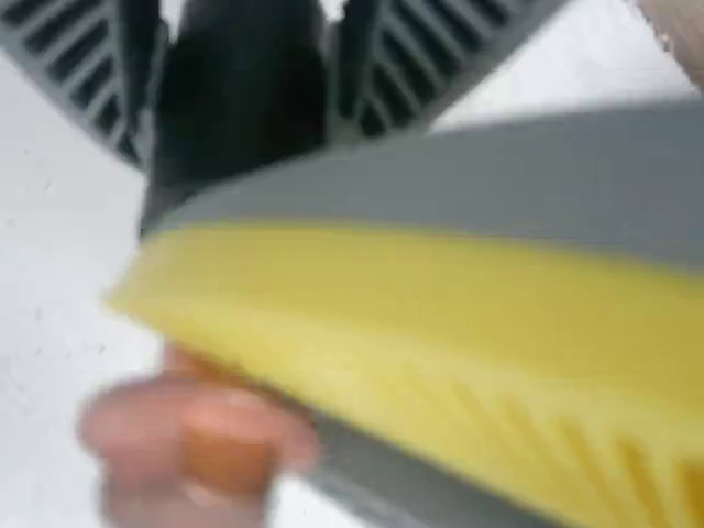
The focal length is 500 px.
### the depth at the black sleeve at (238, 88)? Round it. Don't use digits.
Three inches.

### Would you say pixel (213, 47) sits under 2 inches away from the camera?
No.

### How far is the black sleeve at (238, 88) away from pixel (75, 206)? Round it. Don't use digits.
Ten inches.

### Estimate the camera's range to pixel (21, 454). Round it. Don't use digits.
Nine inches.

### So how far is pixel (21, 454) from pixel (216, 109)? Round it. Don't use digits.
Nine inches.

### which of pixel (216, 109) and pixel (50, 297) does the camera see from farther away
Pixel (50, 297).

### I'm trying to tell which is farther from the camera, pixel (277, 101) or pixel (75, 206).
Pixel (75, 206).

